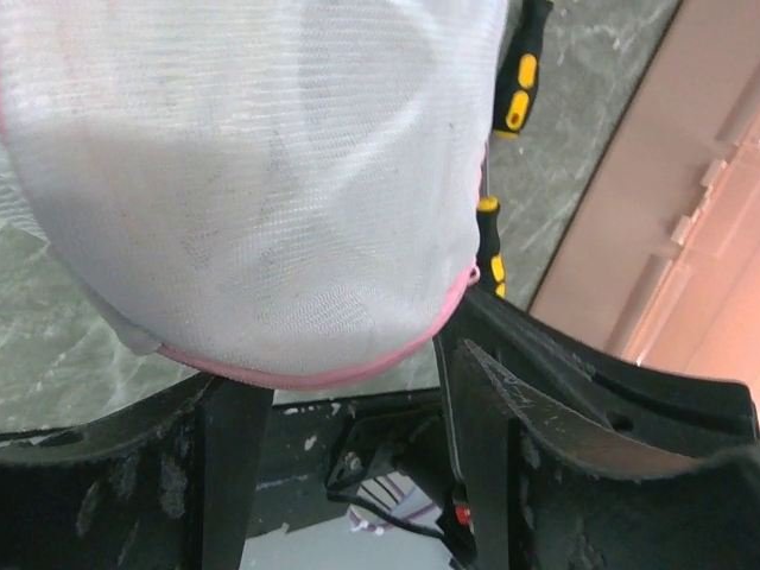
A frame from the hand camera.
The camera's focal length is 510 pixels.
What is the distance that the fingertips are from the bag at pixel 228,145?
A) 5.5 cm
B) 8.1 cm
B) 8.1 cm
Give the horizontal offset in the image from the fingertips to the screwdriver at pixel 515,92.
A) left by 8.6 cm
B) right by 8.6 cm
B) right by 8.6 cm
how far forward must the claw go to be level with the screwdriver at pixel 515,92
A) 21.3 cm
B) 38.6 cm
A) 21.3 cm
